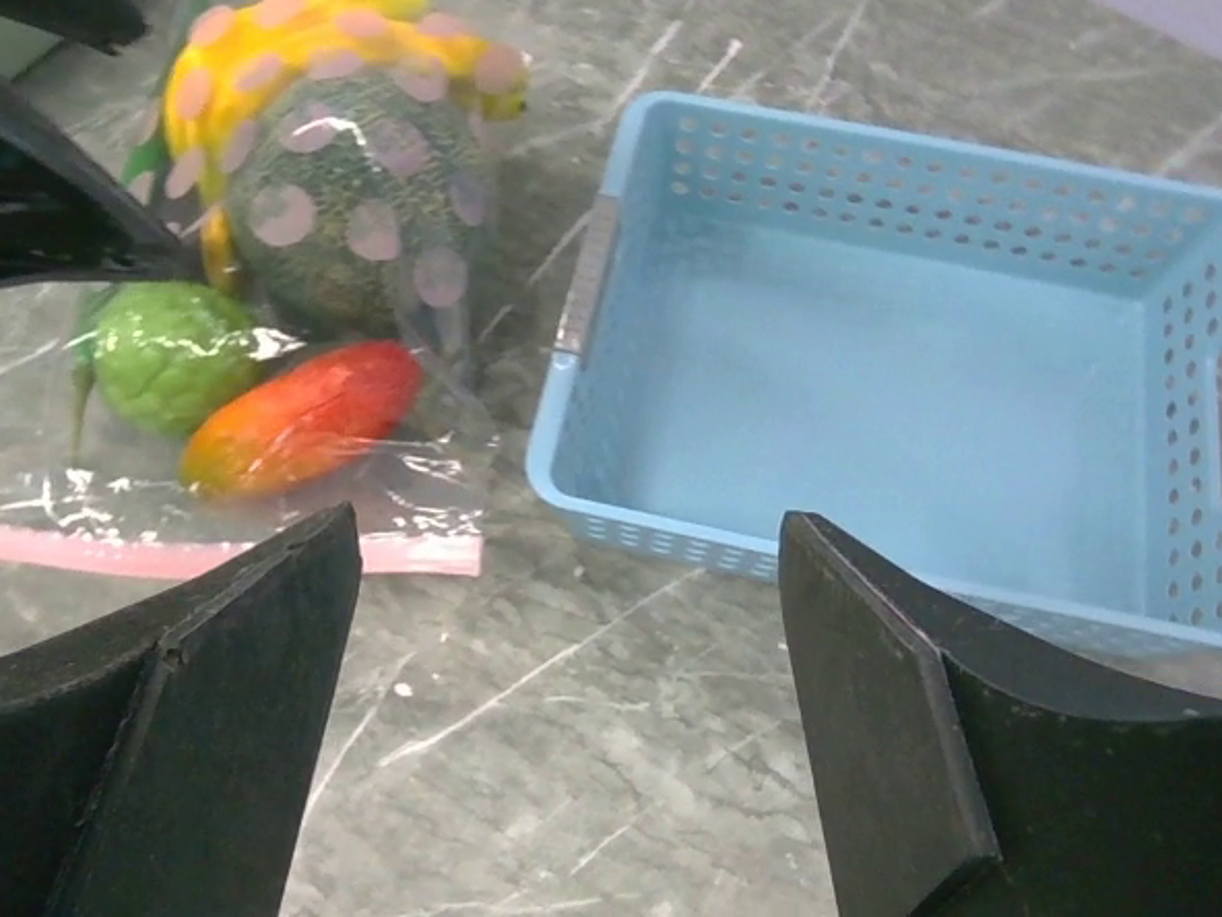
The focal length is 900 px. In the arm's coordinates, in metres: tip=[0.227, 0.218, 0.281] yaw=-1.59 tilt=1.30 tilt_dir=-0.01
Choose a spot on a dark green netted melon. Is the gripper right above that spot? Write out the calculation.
Dark green netted melon: at (360, 182)
Spot straight below the gripper: (615, 712)
Offset right in the picture ≈ -0.101 m
Offset up in the picture ≈ 0.196 m
Picture right, in the arm's axes = (cos(yaw), sin(yaw)) = (cos(-1.59), sin(-1.59)) = (-0.019, -1.000)
Picture up, in the arm's axes = (-sin(yaw), cos(yaw)) = (1.000, -0.019)
Move = offset right × picture right + offset up × picture up = -0.101 × (-0.019, -1.000) + 0.196 × (1.000, -0.019) = (0.198, 0.097) m
Target = tip + move = (0.227, 0.218) + (0.198, 0.097) = (0.425, 0.315) m
Distance to move = √(0.198² + 0.097²) = 0.220 m
Lined up (within 0.02 m)? 0.220 ≥ 0.02, so no
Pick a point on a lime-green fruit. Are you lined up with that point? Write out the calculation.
Lime-green fruit: at (178, 368)
Spot straight below the gripper: (615, 712)
Offset right in the picture ≈ -0.184 m
Offset up in the picture ≈ 0.132 m
Picture right, in the arm's axes = (cos(yaw), sin(yaw)) = (cos(-1.59), sin(-1.59)) = (-0.019, -1.000)
Picture up, in the arm's axes = (-sin(yaw), cos(yaw)) = (1.000, -0.019)
Move = offset right × picture right + offset up × picture up = -0.184 × (-0.019, -1.000) + 0.132 × (1.000, -0.019) = (0.135, 0.181) m
Target = tip + move = (0.227, 0.218) + (0.135, 0.181) = (0.362, 0.399) m
Distance to move = √(0.135² + 0.181²) = 0.226 m
Lined up (within 0.02 m)? 0.226 ≥ 0.02, so no
